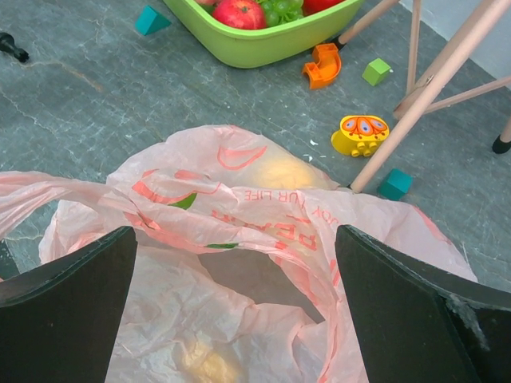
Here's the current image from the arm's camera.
The TCP must translate sideways to align with the bag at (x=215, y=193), by 1.6 cm left.
The forward offset of the bag from the gripper's fingertips along the approach axis is 8.3 cm.
